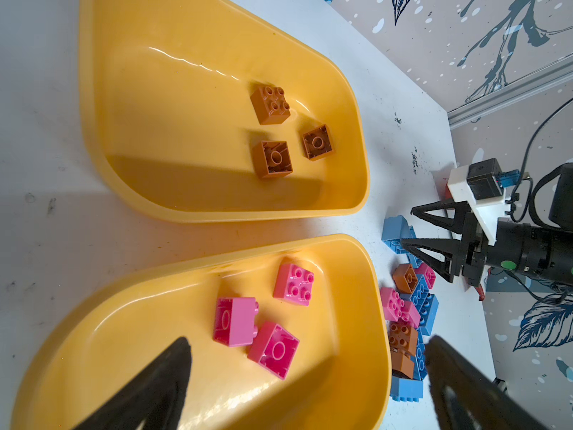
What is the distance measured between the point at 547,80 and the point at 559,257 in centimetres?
61.3

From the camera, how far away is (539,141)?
0.572 m

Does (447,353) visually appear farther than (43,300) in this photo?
No

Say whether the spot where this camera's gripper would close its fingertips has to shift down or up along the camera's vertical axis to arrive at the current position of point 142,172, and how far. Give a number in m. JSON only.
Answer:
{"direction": "up", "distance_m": 0.079}

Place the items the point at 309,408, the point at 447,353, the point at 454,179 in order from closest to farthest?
the point at 447,353 → the point at 309,408 → the point at 454,179

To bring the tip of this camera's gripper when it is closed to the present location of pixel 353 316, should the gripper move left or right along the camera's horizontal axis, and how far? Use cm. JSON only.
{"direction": "right", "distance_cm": 6.6}

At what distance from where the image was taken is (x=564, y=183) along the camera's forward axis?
22.9cm

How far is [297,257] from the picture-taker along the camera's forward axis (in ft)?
0.861

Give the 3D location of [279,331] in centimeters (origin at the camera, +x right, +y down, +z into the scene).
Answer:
(-0.5, 9.6, 21.6)

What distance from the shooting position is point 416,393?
0.307 metres

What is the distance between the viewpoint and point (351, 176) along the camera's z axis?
282 millimetres

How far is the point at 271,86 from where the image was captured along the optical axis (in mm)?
276

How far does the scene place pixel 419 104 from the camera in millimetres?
584

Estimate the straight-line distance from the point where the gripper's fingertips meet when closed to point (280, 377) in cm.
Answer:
13.5

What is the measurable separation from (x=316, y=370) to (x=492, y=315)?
0.671 metres

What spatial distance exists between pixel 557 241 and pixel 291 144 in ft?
1.045

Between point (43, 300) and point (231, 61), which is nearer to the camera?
point (43, 300)

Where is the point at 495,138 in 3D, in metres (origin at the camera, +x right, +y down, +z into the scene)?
(0.614, -0.211, 0.652)

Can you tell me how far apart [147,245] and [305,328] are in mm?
168

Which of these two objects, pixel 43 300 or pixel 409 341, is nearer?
pixel 43 300

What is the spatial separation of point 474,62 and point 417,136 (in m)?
0.238

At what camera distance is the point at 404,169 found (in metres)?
0.469

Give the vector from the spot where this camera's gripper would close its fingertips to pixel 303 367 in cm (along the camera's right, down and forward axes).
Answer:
(1.0, 9.7, 15.3)

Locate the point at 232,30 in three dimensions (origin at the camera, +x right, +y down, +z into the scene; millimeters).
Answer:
(-45, -148, 209)

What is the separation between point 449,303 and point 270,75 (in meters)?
0.531

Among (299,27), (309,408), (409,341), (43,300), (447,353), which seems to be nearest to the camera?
(447,353)

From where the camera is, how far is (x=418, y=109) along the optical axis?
57.0 centimetres
